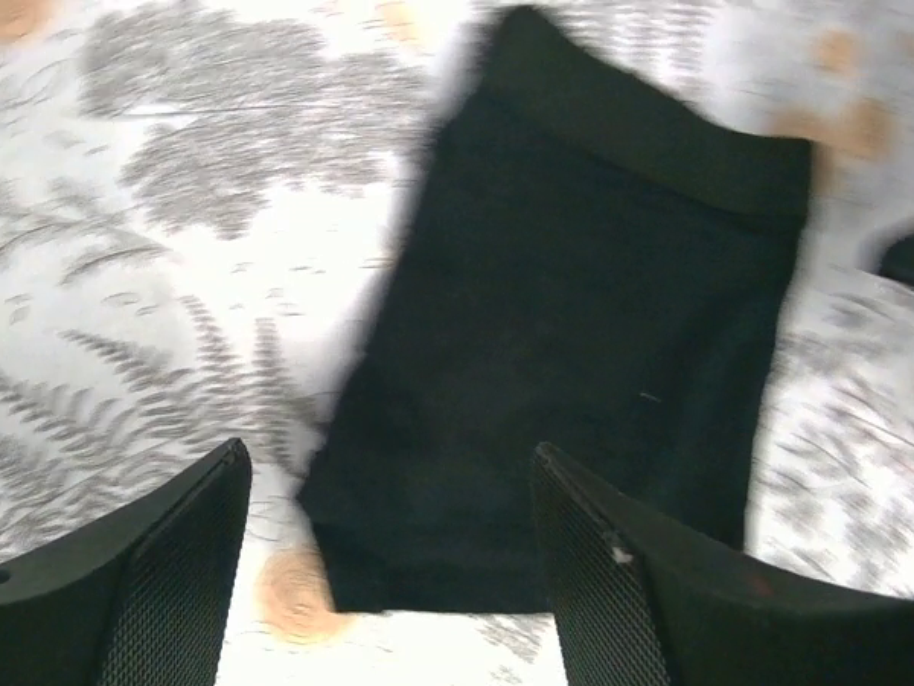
Quick check: fingertips to the black cloth near column 576, row 323, along the approach axis, how far? -> Roughly 10.7 cm ahead of the tips.
Determine if the black cloth near column 576, row 323 is positioned left of the end effector. -> no
For the flowery table cover near column 83, row 183, what's the left/right correction for the gripper? -> My estimate is 11.1 cm to the left.
